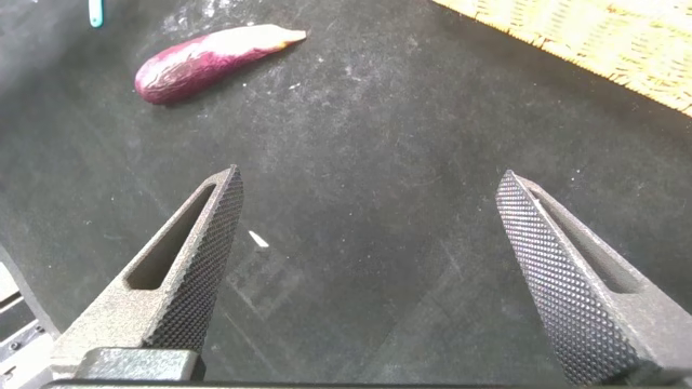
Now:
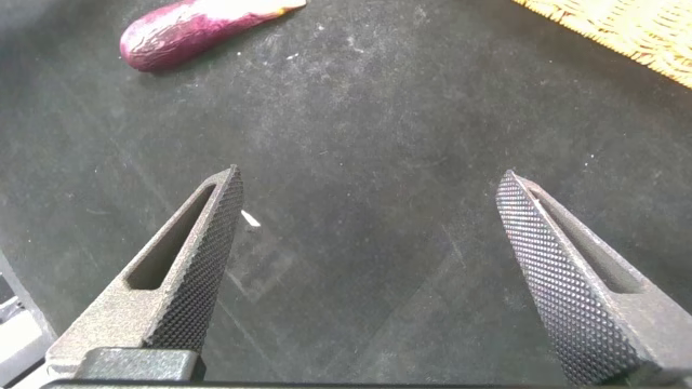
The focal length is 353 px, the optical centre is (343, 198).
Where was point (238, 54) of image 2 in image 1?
[243, 85]
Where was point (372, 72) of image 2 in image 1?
[369, 99]
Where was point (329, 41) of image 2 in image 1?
[328, 71]
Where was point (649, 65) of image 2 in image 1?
[626, 85]
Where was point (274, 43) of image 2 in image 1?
[277, 75]
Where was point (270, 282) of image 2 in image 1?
[279, 300]
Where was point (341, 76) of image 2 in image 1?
[340, 103]
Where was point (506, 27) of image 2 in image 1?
[492, 54]
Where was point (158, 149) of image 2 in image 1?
[170, 176]
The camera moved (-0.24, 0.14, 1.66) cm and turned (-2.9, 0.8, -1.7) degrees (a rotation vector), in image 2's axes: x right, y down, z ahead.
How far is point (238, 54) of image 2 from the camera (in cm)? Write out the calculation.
Same point in image 1: (243, 85)
Lens distortion: small
With the camera's turn undone = (243, 85) rotated by (2.9, -0.8, 1.7) degrees = (240, 61)
Shift in y = 61 - 54 = 7 px, too small to triangulate
Depth by eye ≈ 32.6 cm
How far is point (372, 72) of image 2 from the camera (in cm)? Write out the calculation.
Same point in image 1: (369, 99)
Lens distortion: small
With the camera's turn undone = (369, 99) rotated by (2.9, -0.8, 1.7) degrees = (368, 80)
Shift in y = 80 - 72 = 8 px, too small to triangulate
Depth by eye ≈ 29.2 cm
